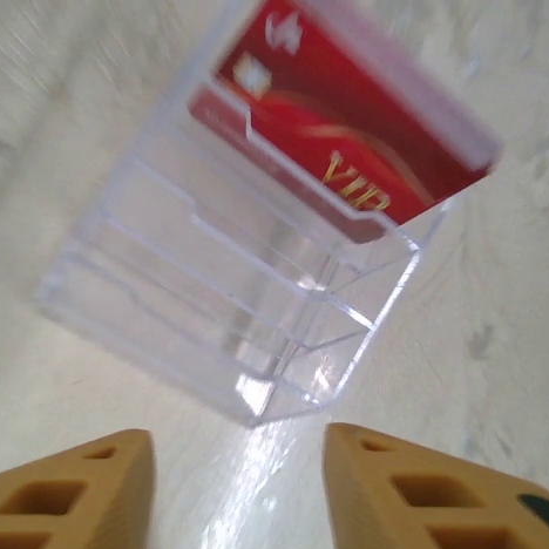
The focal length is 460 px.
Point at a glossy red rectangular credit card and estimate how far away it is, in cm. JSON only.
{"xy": [331, 90], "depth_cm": 13.9}
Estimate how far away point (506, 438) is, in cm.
25.2
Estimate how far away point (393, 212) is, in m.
0.168
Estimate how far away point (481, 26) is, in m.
0.268
